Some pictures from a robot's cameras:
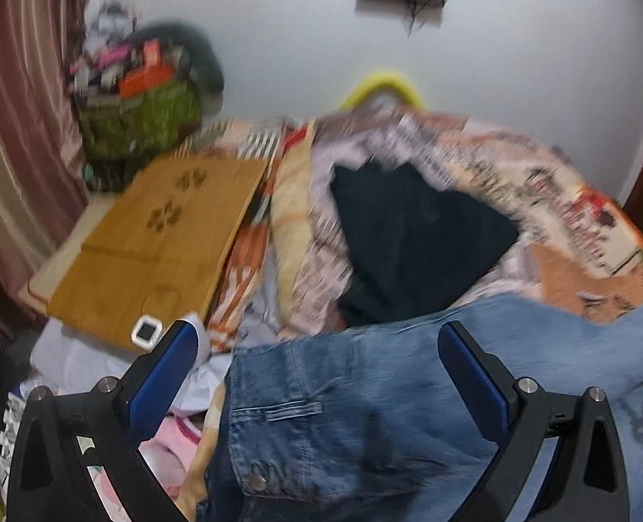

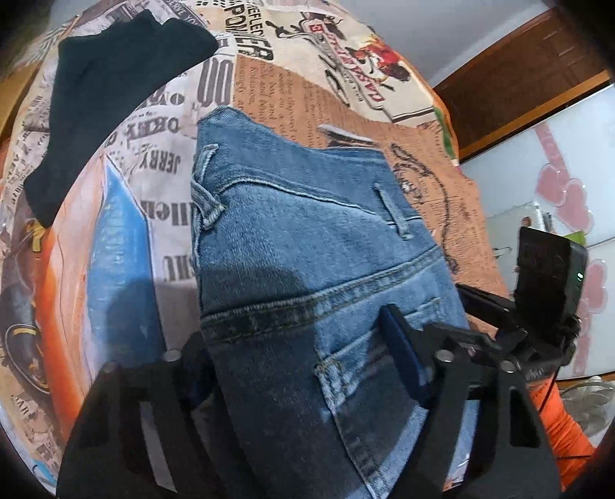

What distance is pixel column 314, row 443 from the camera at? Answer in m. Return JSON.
{"estimate_m": 0.075}
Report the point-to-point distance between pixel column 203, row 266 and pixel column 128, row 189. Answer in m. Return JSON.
{"estimate_m": 0.081}
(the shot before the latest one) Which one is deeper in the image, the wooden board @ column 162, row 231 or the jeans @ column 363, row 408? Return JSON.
{"estimate": "wooden board"}
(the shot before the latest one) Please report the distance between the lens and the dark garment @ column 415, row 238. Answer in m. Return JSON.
{"estimate_m": 0.395}
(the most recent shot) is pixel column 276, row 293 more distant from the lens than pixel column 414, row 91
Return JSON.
{"estimate": false}
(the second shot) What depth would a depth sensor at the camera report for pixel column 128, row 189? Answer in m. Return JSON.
{"estimate_m": 0.110}
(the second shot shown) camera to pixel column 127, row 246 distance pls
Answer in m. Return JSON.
{"estimate_m": 0.102}
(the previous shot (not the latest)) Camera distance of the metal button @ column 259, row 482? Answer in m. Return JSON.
{"estimate_m": 0.176}
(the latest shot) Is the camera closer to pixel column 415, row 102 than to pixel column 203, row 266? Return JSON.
{"estimate": false}
